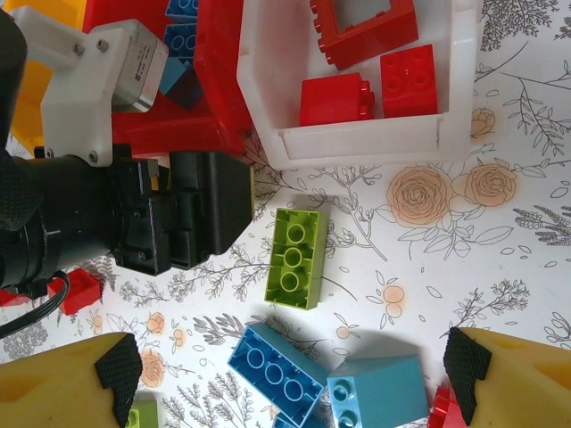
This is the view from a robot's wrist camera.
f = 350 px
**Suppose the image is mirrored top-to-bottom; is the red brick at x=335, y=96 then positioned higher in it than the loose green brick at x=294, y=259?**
No

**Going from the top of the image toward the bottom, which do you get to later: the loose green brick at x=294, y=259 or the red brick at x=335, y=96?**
The loose green brick

